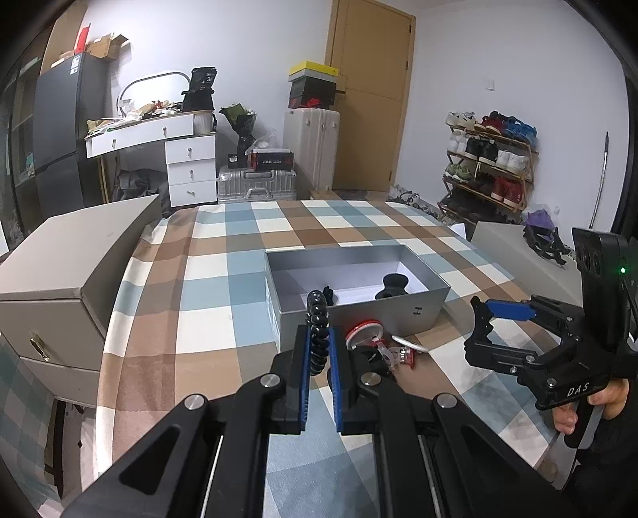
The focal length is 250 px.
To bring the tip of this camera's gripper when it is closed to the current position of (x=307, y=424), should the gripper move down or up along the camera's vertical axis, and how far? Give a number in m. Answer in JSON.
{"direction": "down", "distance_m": 0.087}

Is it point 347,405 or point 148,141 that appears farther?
point 148,141

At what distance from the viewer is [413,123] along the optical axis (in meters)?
1.959

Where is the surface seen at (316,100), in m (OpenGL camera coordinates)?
(-0.019, 1.218, -1.428)

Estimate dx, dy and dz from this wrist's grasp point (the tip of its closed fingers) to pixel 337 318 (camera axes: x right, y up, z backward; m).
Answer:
(0.015, -0.004, -0.073)

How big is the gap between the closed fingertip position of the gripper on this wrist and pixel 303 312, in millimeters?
59

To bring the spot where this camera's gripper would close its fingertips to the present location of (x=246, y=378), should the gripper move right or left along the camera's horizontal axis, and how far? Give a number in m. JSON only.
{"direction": "left", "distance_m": 0.065}

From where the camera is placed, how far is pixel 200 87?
1080 mm

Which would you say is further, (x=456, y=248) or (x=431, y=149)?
(x=431, y=149)

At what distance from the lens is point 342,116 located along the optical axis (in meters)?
1.867

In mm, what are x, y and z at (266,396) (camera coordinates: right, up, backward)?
(-17, -41, -72)

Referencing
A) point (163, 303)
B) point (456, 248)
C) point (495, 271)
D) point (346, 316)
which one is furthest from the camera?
point (456, 248)

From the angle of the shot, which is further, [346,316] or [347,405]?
[346,316]

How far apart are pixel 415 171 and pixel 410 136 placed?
387mm

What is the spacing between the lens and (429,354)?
0.789 feet

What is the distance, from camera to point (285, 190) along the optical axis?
4.624 feet

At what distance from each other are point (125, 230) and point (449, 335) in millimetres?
512

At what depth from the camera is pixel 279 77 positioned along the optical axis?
4.873 feet

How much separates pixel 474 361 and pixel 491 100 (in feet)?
6.628

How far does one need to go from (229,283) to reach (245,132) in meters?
1.692

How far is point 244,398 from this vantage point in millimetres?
68

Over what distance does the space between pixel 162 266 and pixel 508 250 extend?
690mm

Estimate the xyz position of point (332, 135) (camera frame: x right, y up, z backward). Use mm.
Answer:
(88, 939, -1495)

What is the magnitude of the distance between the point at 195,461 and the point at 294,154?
1758 millimetres

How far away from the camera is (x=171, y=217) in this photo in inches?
17.78

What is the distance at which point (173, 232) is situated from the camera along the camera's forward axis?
0.405 meters

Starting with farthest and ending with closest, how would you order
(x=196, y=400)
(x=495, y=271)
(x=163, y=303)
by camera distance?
(x=495, y=271), (x=163, y=303), (x=196, y=400)
